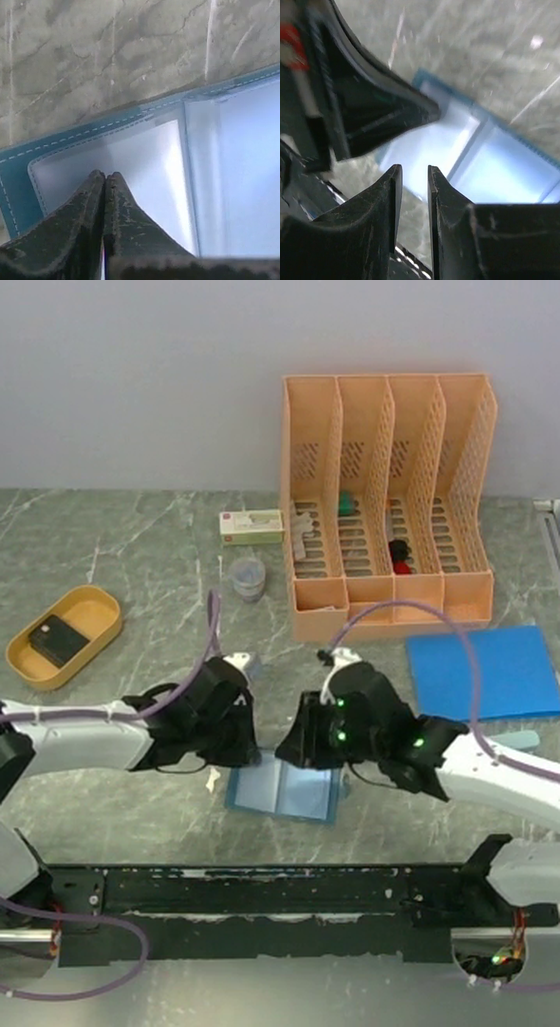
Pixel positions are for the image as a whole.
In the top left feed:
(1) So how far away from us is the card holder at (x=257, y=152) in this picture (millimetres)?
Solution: 185 millimetres
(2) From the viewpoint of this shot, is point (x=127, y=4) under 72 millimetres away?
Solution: No
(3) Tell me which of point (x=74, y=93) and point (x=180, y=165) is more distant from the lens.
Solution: Point (x=180, y=165)
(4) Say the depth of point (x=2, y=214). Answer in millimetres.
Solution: 142 millimetres
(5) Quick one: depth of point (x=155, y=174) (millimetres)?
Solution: 165 millimetres
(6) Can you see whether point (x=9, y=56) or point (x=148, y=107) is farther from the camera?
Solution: Point (x=148, y=107)
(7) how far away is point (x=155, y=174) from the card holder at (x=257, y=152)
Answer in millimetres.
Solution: 51 millimetres
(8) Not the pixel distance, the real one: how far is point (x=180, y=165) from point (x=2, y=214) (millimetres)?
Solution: 72 millimetres
